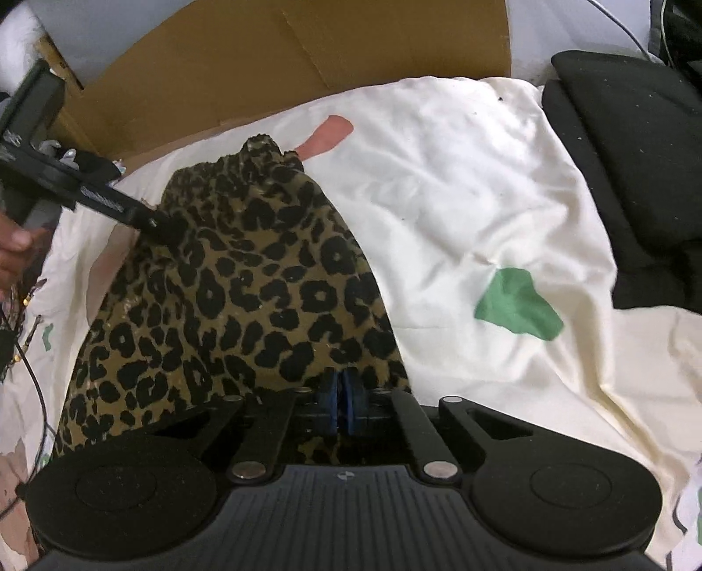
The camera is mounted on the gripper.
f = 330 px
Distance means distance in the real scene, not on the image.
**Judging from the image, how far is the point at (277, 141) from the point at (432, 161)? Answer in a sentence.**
The 3D distance between the point at (277, 141) and the point at (432, 161) comes to 7.2 inches.

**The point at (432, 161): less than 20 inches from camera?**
Yes

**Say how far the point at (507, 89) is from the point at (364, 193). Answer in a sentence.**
From the point at (507, 89) to the point at (364, 193) it is 7.7 inches.

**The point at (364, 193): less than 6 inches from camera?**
No

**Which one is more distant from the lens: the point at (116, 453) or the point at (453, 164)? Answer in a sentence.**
Of the two, the point at (116, 453) and the point at (453, 164), the farther is the point at (453, 164).

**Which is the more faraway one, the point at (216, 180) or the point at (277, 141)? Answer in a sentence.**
Of the point at (216, 180) and the point at (277, 141), the more distant from the viewpoint is the point at (277, 141).

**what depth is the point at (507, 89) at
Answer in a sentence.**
The distance from the camera to the point at (507, 89) is 9.8 inches.

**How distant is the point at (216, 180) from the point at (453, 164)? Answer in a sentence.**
In the real scene, the point at (453, 164) and the point at (216, 180) are separated by 7.3 inches, point to point.

